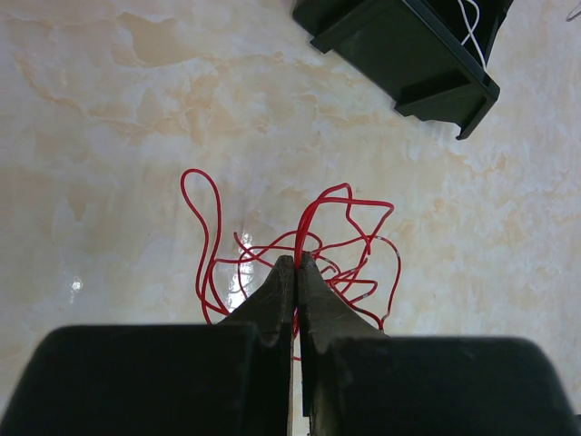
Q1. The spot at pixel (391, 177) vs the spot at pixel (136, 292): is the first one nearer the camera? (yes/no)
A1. No

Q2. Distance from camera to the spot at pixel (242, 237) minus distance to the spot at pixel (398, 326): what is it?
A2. -7.2 cm

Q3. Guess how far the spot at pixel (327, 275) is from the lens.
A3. 26.6 cm

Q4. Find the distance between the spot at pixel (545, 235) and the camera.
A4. 42.5 cm

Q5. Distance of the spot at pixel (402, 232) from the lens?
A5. 30.4 cm

